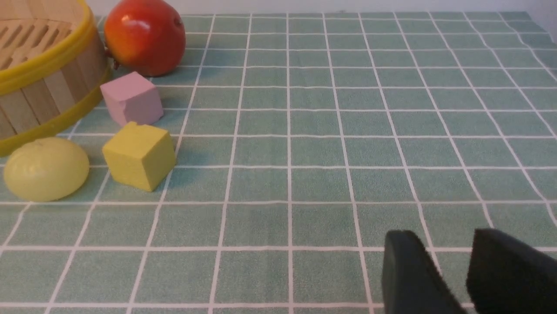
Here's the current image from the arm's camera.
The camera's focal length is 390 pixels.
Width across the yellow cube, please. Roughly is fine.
A gripper closing on the yellow cube needs an opening of about 5 centimetres.
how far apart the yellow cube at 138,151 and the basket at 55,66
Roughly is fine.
The real-world distance between the yellow cube at 138,151 and the basket at 55,66 is approximately 12 centimetres.
